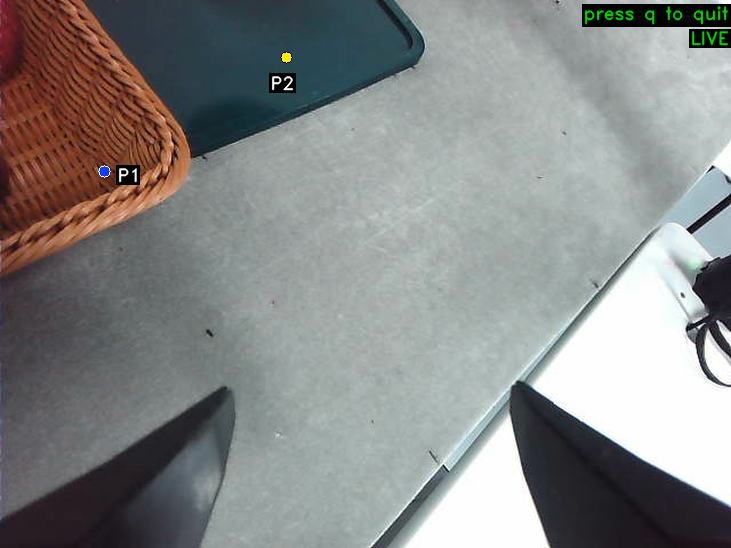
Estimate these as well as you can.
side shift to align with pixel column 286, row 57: left 7 cm
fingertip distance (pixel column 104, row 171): 26 cm
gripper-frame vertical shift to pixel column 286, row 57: up 9 cm
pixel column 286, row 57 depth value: 41 cm
